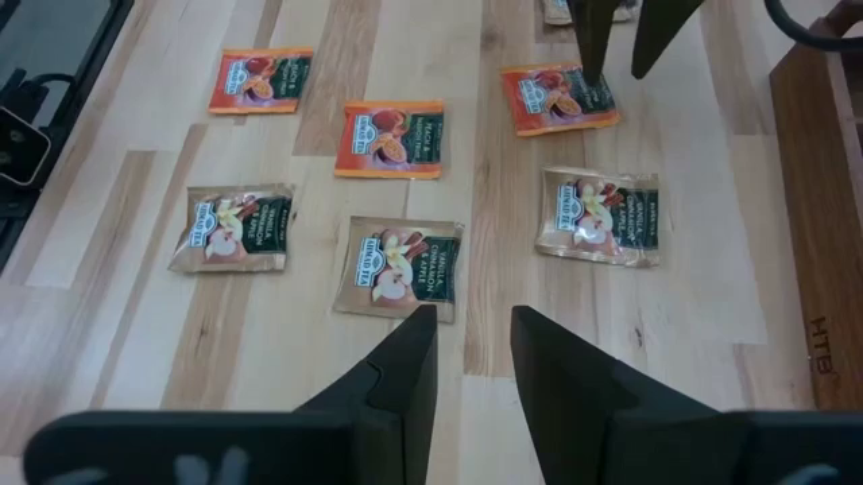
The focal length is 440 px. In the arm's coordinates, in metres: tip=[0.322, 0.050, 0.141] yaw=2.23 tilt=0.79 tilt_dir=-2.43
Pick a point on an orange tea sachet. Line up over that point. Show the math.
Orange tea sachet: pixel (262, 73)
Where the gripper would land: (465, 389)
Error right in the image ≈ -0.154 m
Error up in the image ≈ 0.239 m
Image right, in the arm's axes = (cos(yaw), sin(yaw)) = (cos(2.23), sin(2.23)) = (-0.612, 0.790)
Image up, in the arm's axes = (-sin(yaw), cos(yaw)) = (-0.790, -0.612)
Move = error right × image right + error up × image up = -0.154 × (-0.612, 0.790) + 0.239 × (-0.790, -0.612) = (-0.095, -0.268) m
Goal = tip + move = (0.322, 0.050) + (-0.095, -0.268) = (0.227, -0.218) m
Distance to move = √((-0.095)² + (-0.268)²) = 0.284 m
Already lined up (within 0.02 m)? 0.284 ≥ 0.02, so no
